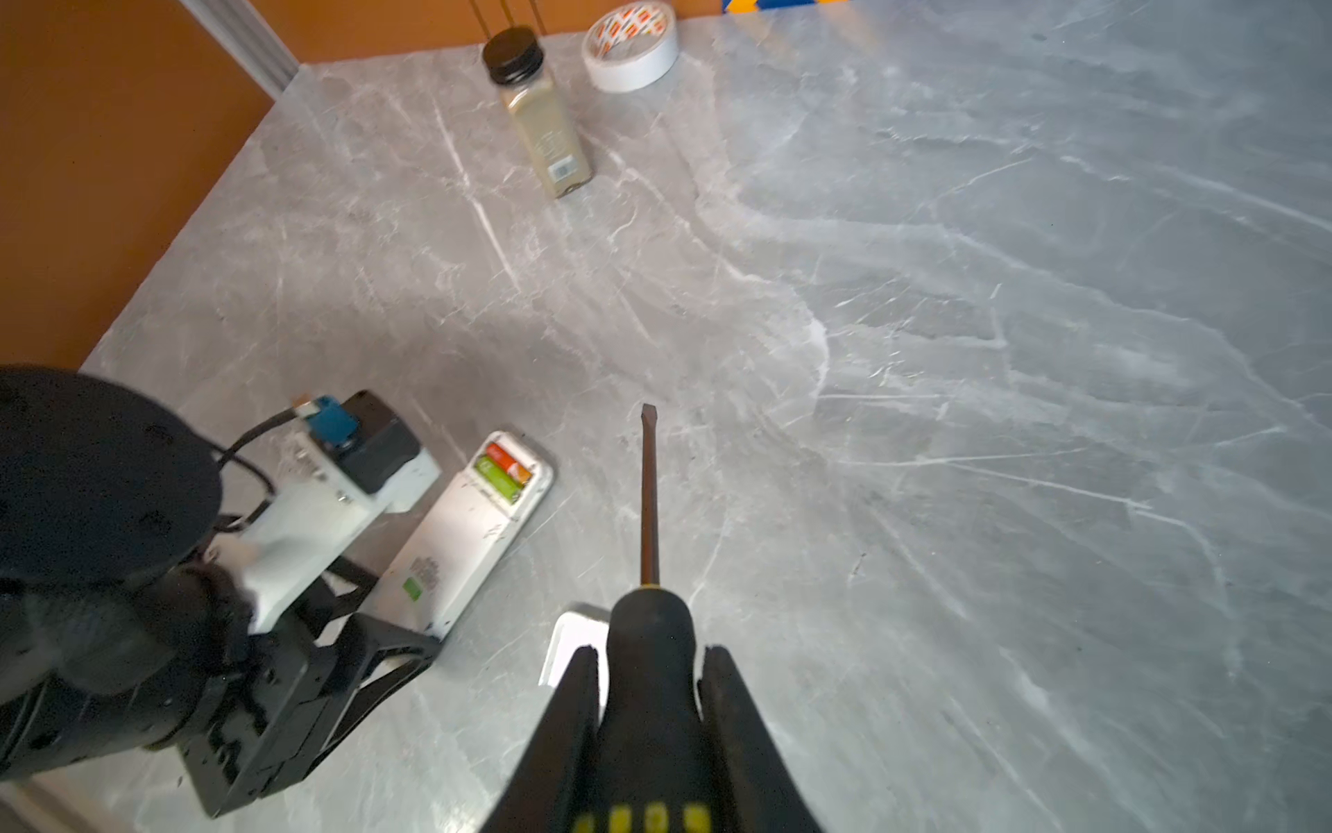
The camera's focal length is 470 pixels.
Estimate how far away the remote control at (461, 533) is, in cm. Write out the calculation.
Actual size ≈ 5.7 cm
Edges: (428, 510), (499, 560)
Size in the image = √((499 − 428)² + (560 − 510)²) = 87 px
Depth = focal length × actual size / size in the image = 470 × 5.7 / 87 = 30.8 cm
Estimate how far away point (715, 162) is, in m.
0.38
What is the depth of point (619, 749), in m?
0.07
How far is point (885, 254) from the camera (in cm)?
31.2
